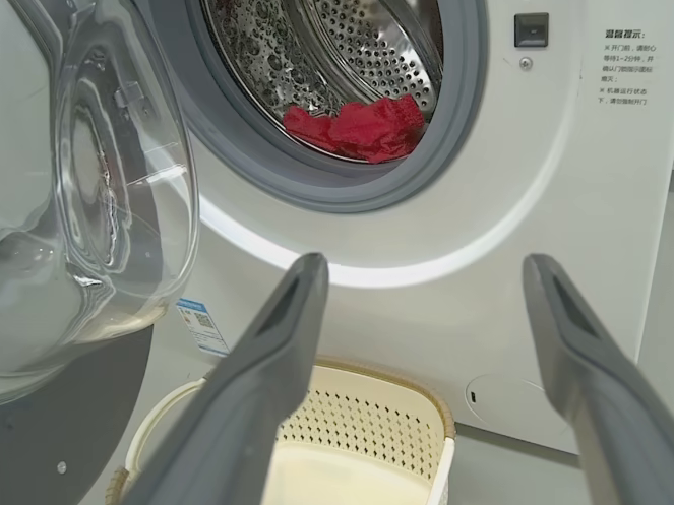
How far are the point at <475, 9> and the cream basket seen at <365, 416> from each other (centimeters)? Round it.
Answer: approx 40 cm
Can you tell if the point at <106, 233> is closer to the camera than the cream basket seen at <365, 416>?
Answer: yes
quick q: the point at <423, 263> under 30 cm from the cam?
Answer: no
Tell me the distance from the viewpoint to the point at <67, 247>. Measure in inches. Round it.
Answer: 11 in from the camera.
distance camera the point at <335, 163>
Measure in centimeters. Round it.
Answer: The depth is 52 cm.
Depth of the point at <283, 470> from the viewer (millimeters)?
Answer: The camera is 577 mm from the point at <283, 470>.
